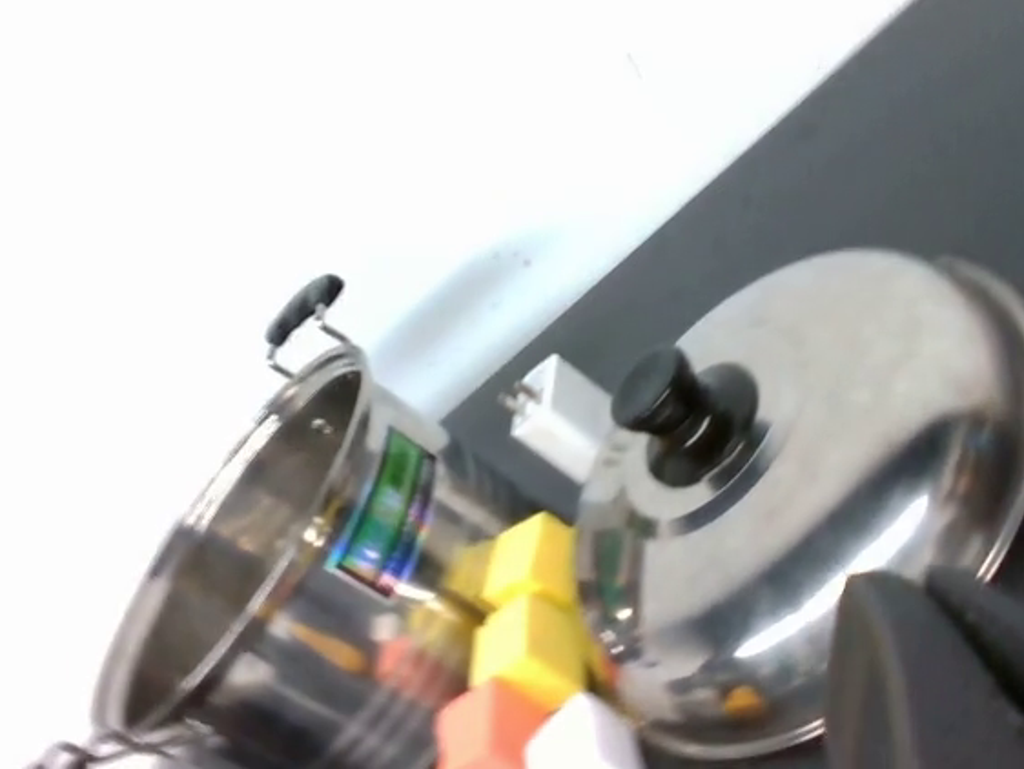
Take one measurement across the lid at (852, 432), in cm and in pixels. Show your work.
True size: about 20.5 cm
Edge pixels: (613, 654), (1009, 288)
Size in pixels = sqrt((1009 - 613)^2 + (654 - 288)^2) = 539 px
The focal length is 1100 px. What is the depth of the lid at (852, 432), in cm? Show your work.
Depth = focal length * true size / size in pixels = 1100 * 20.5 / 539 = 41.8 cm
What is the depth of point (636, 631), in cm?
42.1
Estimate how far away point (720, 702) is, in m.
0.387
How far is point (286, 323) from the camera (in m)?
0.669
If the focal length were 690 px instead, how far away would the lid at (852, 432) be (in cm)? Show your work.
Depth = focal length * true size / size in pixels = 690 * 20.5 / 539 = 26.2 cm
